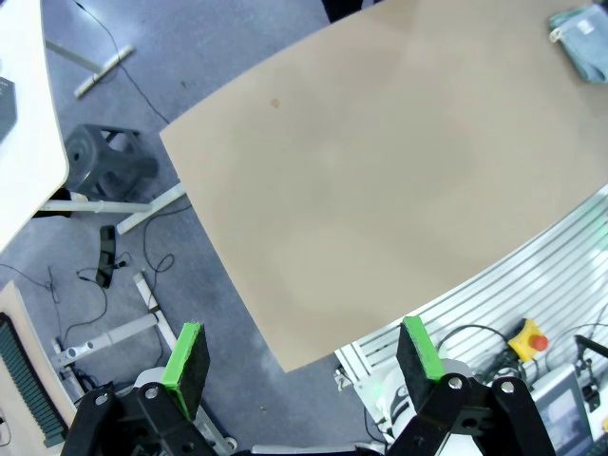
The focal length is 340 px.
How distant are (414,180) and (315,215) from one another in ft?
0.661

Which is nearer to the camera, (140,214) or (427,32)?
(427,32)

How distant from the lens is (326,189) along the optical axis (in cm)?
65.7

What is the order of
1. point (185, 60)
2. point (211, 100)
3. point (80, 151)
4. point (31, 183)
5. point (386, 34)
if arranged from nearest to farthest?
1. point (386, 34)
2. point (211, 100)
3. point (31, 183)
4. point (80, 151)
5. point (185, 60)

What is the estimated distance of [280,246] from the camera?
26.53 inches

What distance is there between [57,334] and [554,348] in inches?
105.20

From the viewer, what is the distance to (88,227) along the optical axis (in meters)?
1.782

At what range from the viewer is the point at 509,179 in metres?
0.597

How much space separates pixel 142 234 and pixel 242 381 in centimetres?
93.9

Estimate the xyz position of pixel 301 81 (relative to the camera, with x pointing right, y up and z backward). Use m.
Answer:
(-0.004, 0.312, -0.660)

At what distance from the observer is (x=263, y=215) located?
678 millimetres

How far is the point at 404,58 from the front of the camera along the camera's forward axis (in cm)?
62.4

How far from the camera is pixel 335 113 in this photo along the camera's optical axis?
650mm

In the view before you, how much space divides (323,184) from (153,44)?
5.620 feet

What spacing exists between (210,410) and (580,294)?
5.918ft

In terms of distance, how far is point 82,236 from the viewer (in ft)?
5.887

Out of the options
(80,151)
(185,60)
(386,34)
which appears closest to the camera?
(386,34)

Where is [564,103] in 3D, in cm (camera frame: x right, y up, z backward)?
(57.9, 29.0, -56.6)

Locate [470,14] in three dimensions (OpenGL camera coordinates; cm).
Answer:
(37.4, 48.9, -59.4)

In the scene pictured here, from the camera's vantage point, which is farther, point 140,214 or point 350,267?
point 140,214

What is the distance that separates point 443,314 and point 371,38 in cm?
64.2

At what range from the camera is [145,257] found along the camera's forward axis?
67.51 inches

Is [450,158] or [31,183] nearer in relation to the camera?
[450,158]
